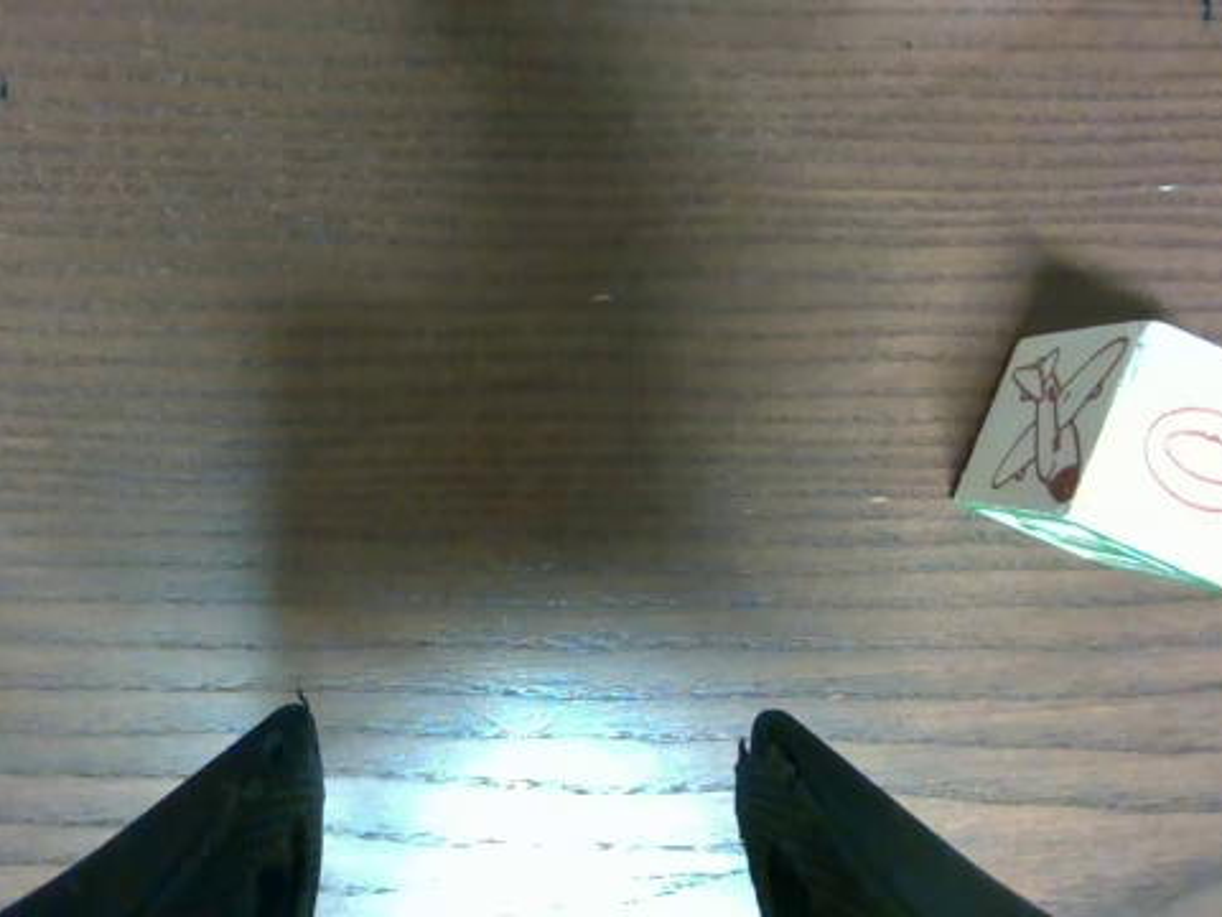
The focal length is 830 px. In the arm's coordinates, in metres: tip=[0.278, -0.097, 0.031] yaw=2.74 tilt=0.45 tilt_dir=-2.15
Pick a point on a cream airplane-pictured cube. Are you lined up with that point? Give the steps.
Cream airplane-pictured cube: pixel (1146, 434)
Where the gripper would land: (503, 662)
Error right in the image: about 0.086 m
Error up in the image: about 0.038 m
Image right, in the arm's axes = (cos(yaw), sin(yaw)) = (cos(2.74), sin(2.74)) = (-0.920, 0.391)
Image up, in the arm's axes = (-sin(yaw), cos(yaw)) = (-0.391, -0.920)
Move = error right * image right + error up * image up = 0.086 * (-0.920, 0.391) + 0.038 * (-0.391, -0.920) = (-0.094, -0.001) m
Goal = tip + move = (0.278, -0.097) + (-0.094, -0.001) = (0.184, -0.098) m
Distance to move = sqrt((-0.094)^2 + (-0.001)^2) = 0.094 m
Lined up (within 0.02 m)? 0.094 >= 0.02, so no
